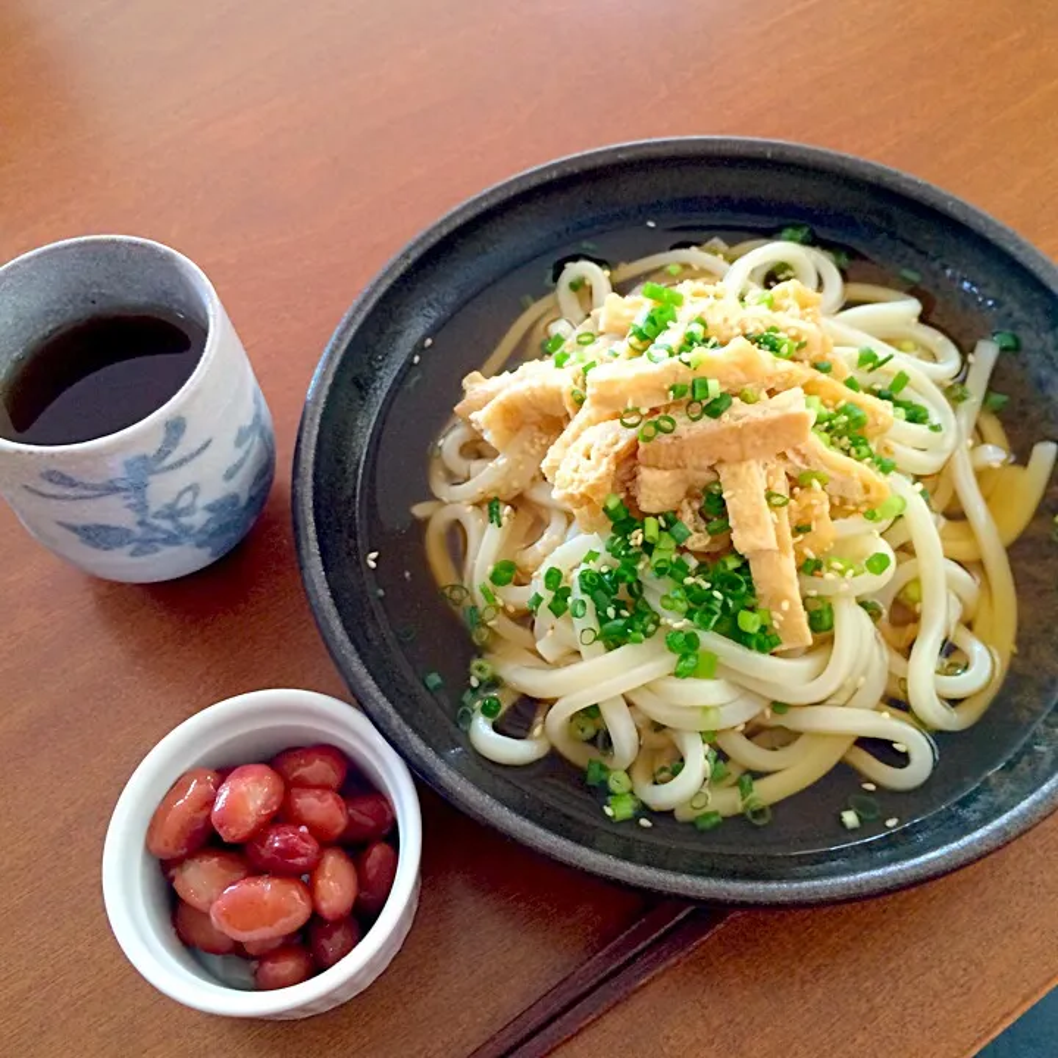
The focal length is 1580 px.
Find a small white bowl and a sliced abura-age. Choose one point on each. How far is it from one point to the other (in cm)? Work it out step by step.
Small white bowl: pixel (227, 750), depth ≈ 44.3 cm
Sliced abura-age: pixel (673, 371), depth ≈ 45.5 cm
Offset across the image ≈ 16.6 cm
Depth offset = 45.5 - 44.3 = 1.2 cm
Straight-line distance = √(offset across the image² + depth offset²) = √(16.6² + 1.2²) = 16.6 cm
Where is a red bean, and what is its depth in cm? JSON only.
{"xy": [262, 908], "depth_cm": 41.0}
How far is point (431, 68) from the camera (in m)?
0.63
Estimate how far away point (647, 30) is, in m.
0.64
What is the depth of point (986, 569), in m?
0.50
